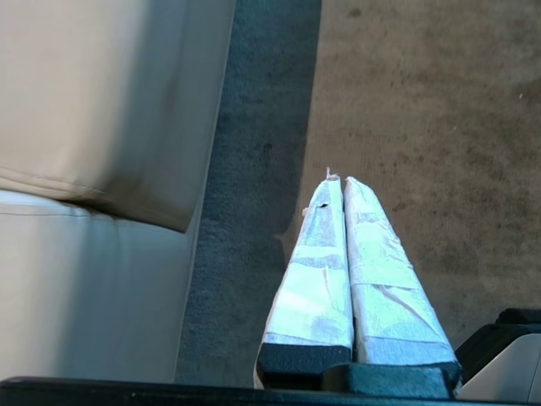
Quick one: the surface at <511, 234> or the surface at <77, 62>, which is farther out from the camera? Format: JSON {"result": "surface at <511, 234>"}
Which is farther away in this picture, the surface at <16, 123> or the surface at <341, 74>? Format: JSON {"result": "surface at <341, 74>"}
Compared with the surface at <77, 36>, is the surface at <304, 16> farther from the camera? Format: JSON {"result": true}
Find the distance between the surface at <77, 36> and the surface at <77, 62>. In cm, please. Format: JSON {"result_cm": 1.9}
